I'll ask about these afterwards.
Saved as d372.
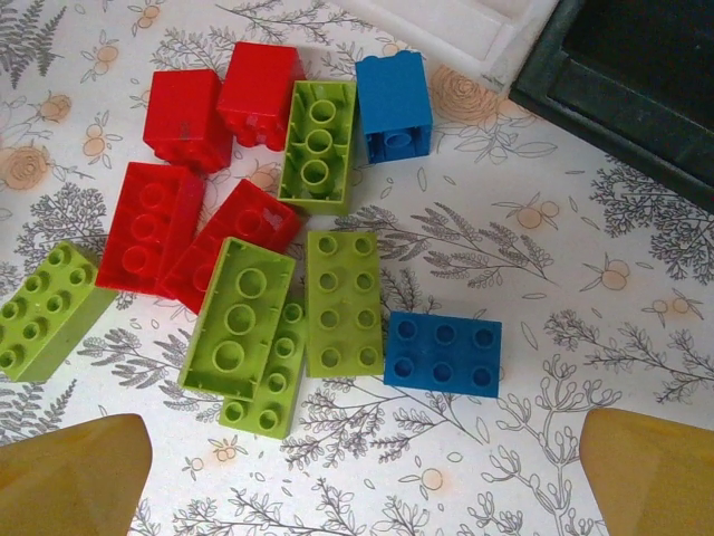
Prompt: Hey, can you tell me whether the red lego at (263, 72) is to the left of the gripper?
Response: Yes.

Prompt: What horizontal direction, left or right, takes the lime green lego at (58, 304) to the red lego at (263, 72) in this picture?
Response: Right.

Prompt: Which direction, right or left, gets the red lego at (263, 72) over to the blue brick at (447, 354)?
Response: Right.

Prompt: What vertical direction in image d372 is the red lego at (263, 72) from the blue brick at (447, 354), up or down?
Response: Up.

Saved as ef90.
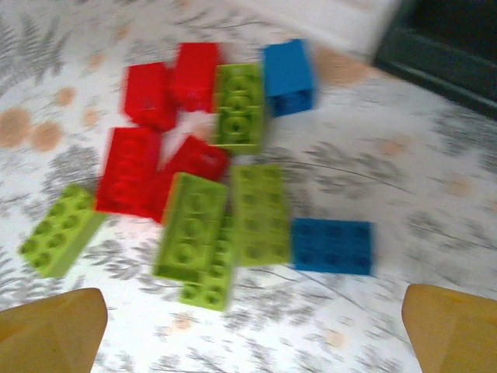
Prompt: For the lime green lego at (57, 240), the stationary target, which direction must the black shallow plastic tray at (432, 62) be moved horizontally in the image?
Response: Left.

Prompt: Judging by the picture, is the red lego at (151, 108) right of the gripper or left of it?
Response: Left.

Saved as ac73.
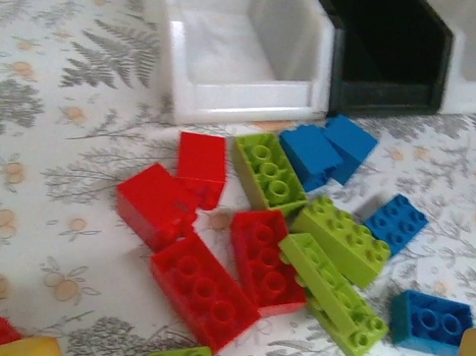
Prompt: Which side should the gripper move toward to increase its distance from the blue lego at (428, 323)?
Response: Left.

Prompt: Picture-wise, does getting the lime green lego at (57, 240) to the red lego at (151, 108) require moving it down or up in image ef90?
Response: Up.

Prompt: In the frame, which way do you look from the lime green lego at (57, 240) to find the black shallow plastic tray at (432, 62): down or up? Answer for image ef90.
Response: Up.

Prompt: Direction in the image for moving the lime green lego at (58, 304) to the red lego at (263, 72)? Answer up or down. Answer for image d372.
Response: Up.

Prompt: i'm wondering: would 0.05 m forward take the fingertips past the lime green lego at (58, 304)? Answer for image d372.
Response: No.

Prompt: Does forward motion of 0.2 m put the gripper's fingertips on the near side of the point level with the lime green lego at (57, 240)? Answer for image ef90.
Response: No.

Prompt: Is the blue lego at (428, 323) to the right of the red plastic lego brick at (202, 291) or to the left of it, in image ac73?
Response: Right.

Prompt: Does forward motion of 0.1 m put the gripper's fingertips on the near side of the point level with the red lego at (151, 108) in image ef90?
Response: Yes.

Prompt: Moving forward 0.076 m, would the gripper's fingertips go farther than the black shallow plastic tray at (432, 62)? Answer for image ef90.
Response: No.

